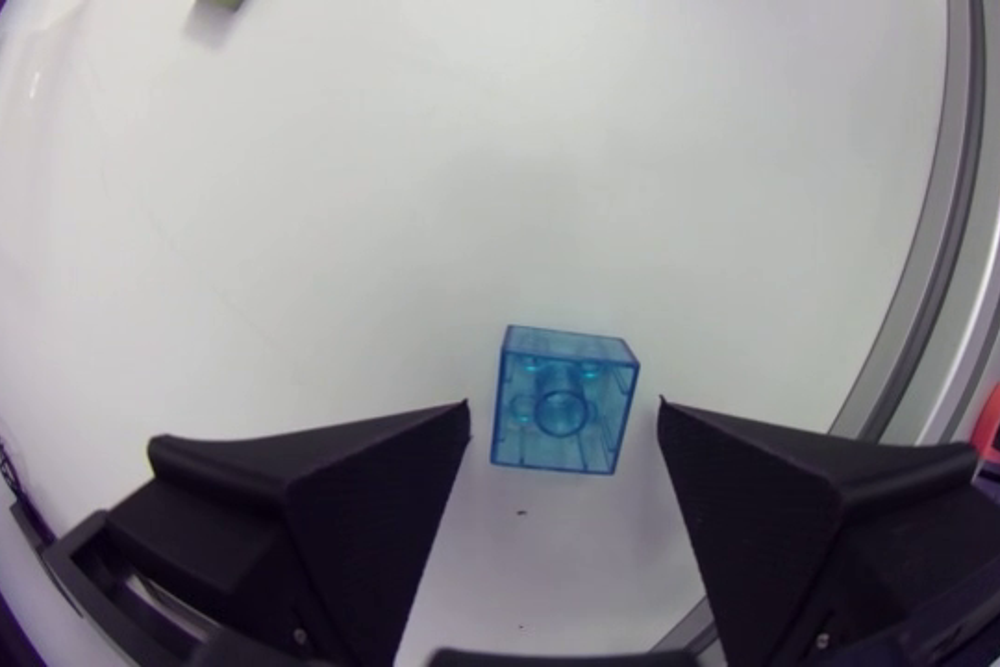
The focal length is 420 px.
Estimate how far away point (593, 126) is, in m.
0.103
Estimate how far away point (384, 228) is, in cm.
10.6
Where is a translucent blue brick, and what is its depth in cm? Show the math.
Pixel: (569, 371)
Edge pixels: (556, 469), (573, 333)
Size in pixels = √((573 − 556)² + (469 − 333)²) = 137 px
Real size ≈ 3.7 cm
Distance from the camera = focal length × real size ÷ size in pixels = 420 × 3.7 ÷ 137 = 11.3 cm
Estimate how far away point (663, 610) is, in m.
0.150
